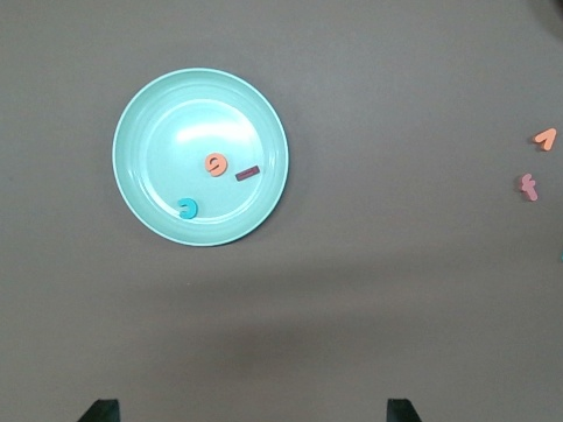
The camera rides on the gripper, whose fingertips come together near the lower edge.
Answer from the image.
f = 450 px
Which way, up or down in its own camera frame, should the end effector shift to point directly at the green plate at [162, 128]? Answer in a sentence.
Head up to aim at the green plate.

How far left or right should I steer the arm to line up with the green plate? Tell me briefly.
From here, 5.1 inches left.

What's the approach-axis offset to the green plate from the fingertips? Answer in a sentence.
The green plate is 14.6 inches ahead.

